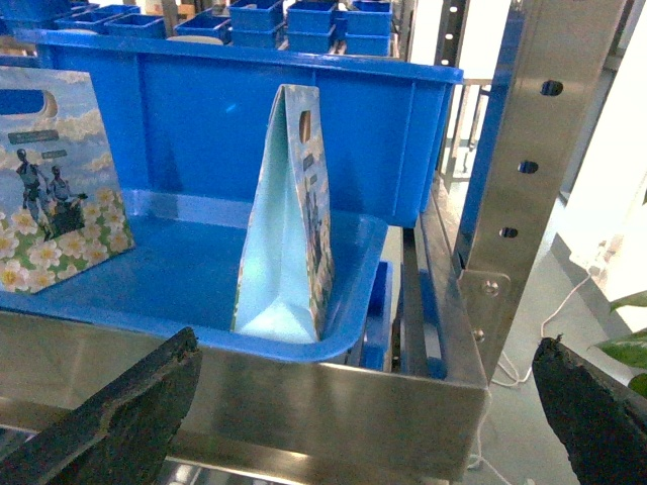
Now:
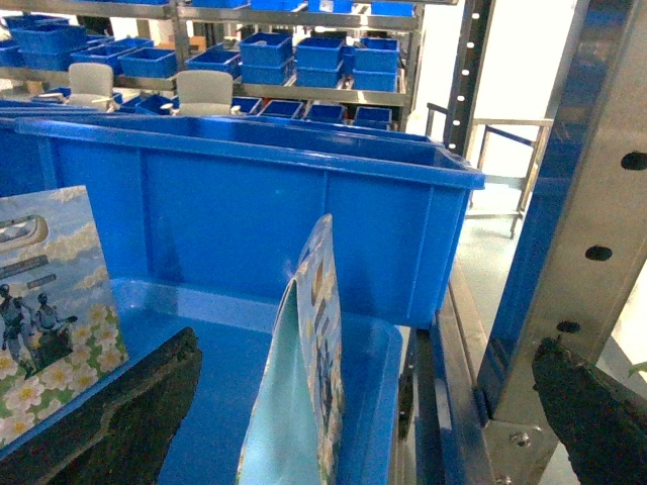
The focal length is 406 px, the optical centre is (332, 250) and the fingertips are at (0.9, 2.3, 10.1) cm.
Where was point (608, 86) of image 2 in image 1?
out of view
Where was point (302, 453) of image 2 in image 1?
[293, 268]
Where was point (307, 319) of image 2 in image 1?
[296, 143]
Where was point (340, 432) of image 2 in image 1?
[329, 287]
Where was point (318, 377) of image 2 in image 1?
[308, 217]
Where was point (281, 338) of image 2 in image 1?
[273, 153]
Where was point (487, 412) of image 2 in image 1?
[461, 266]
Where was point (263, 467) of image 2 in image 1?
[260, 283]
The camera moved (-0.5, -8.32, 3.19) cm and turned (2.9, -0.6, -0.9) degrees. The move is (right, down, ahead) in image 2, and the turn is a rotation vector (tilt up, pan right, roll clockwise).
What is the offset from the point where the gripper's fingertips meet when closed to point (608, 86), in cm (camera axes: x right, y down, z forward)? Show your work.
In image 1: out of view, so can't triangulate
Depth ~ 17.8 cm
Right of the camera = (x - centre x) * depth / focal length = (608 - 332) * 17.8 / 406 = 12.1 cm
Down from the camera = (y - centre y) * depth / focal length = (86 - 250) * 17.8 / 406 = -7.2 cm
Offset = (right, down, depth) - fingertips = (12.1, -7.2, 17.8) - (0.9, 2.3, 10.1) = (11.2, -9.5, 7.7) cm
Between the fingers? no
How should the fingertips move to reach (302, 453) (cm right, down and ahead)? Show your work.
In image 1: (293, 268)
Lens distortion: small
Without the rotation = (293, 268) rotated by (-2.9, 0.6, 0.9) degrees = (297, 288)
Disparity in y = 288 - 453 = -165 px
Pixels from centre = 288 - 250 = 38 px
Depth = (focal length * move down - pixels from centre * move ahead) / disparity = (406 * (-8.32) - 38 * 3.19) / (-165) = (-3377.92 - 121.22) / (-165) = -3499.14 / (-165) = 21.2 cm
Right of the camera = (x - centre x) * depth / focal length = (302 - 332) * 21.2 / 406 = -1.6 cm
Down from the camera = (y - centre y) * depth / focal length = (453 - 250) * 21.2 / 406 = 10.6 cm
Offset = (right, down, depth) - fingertips = (-1.6, 10.6, 21.2) - (0.9, 2.3, 10.1) = (-2.5, 8.3, 11.1) cm
Between the fingers? no
